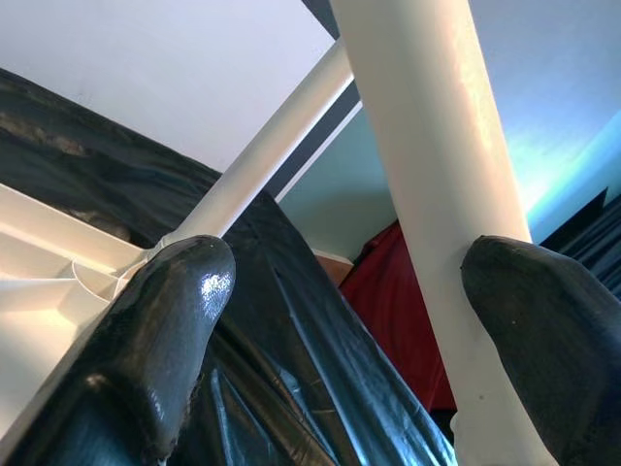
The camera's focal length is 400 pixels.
farthest of pixel x=405, y=43 and pixel x=240, y=436	Pixel x=240, y=436
which farther pixel x=464, y=161 vs pixel x=39, y=213	Pixel x=39, y=213
range to pixel x=439, y=150	97 millimeters
pixel x=299, y=354 depth (from camera)	491 millimeters
pixel x=477, y=347 range from camera	101 millimeters
